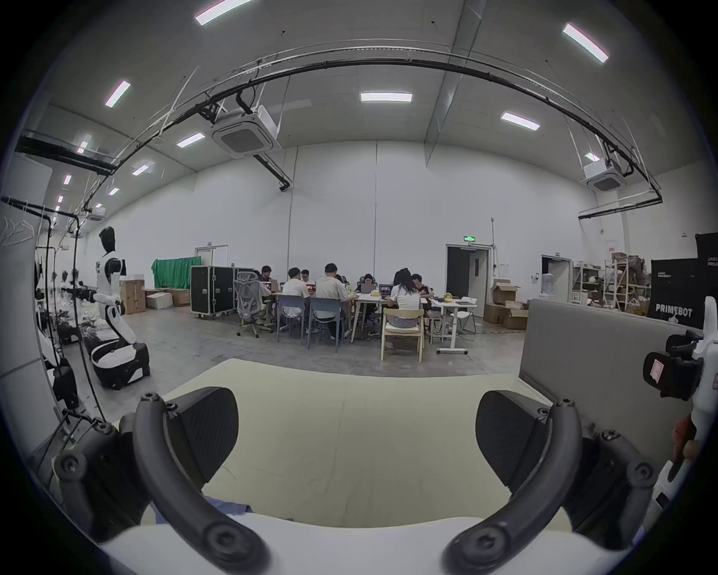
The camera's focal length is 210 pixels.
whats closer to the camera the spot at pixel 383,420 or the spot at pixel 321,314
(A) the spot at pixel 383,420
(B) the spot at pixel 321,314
A
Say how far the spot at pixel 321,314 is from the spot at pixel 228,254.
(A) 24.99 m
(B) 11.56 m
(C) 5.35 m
C
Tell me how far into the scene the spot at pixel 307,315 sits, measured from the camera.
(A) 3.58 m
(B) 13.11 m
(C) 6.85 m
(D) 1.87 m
A
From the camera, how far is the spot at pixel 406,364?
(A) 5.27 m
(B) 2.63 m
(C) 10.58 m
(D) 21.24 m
B
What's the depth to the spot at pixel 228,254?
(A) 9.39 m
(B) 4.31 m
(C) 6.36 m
C
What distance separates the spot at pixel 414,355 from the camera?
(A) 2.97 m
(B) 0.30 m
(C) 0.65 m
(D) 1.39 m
A
